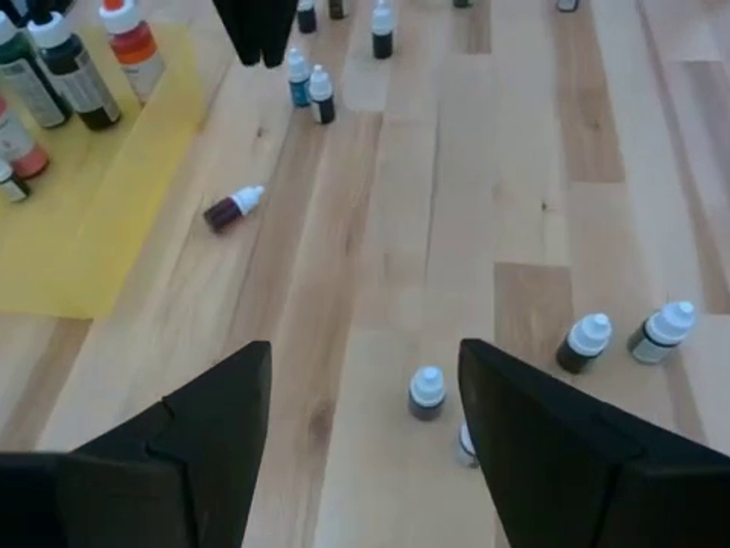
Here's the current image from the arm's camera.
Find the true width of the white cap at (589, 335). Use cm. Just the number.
2.3
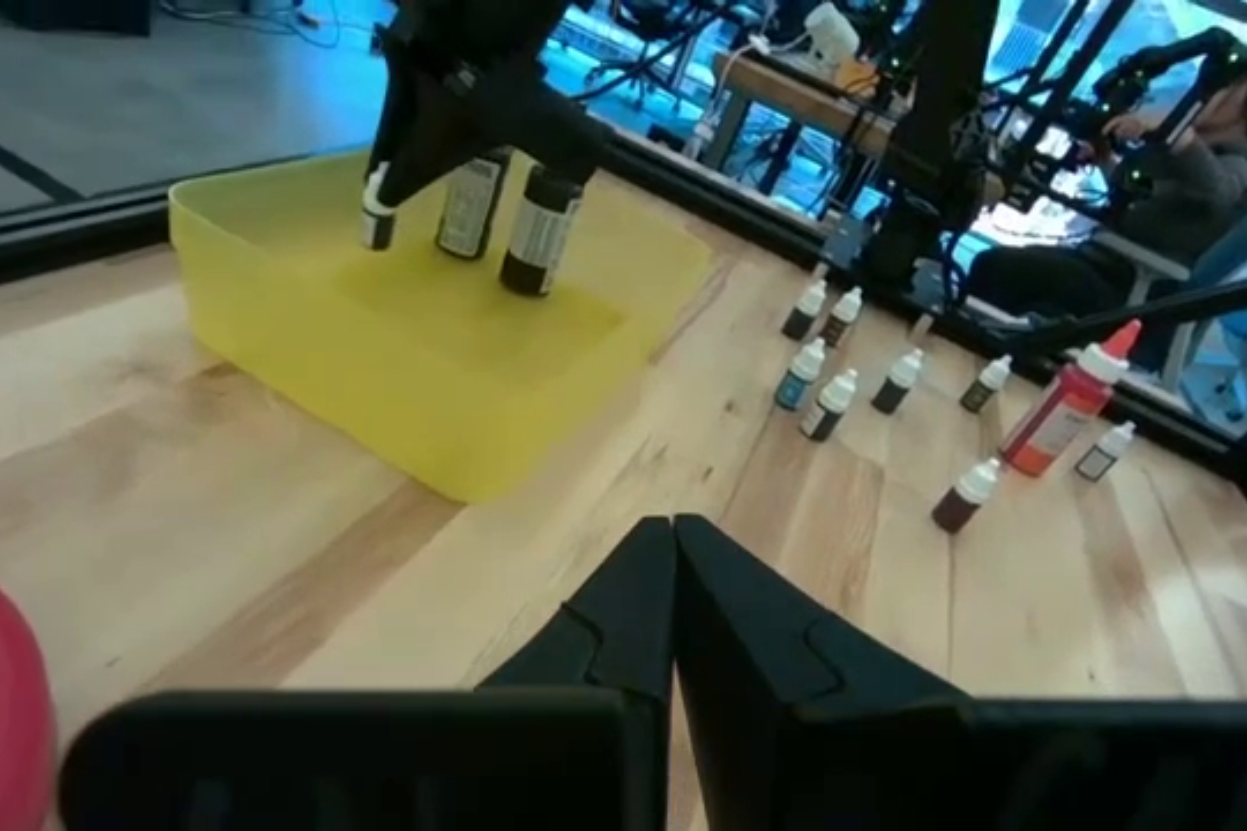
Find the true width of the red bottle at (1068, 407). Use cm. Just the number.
3.5
